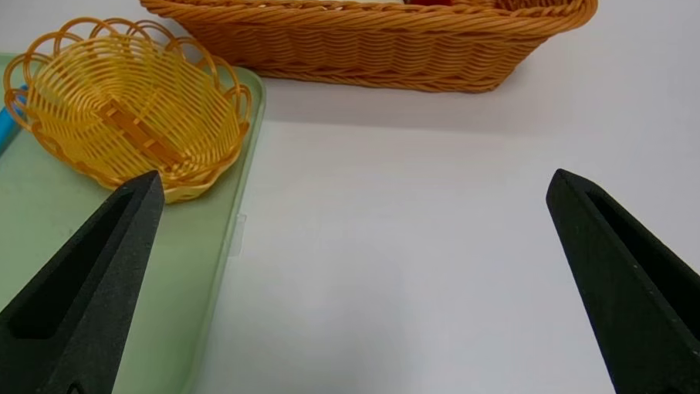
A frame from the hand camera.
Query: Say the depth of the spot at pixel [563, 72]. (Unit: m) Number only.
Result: 0.412
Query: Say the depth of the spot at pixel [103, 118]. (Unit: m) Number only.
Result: 0.345
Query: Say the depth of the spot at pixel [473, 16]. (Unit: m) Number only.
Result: 0.302
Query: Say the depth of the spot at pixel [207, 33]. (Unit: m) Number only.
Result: 0.339
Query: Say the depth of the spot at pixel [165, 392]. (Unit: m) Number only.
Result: 0.251
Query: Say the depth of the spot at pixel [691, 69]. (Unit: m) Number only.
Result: 0.417
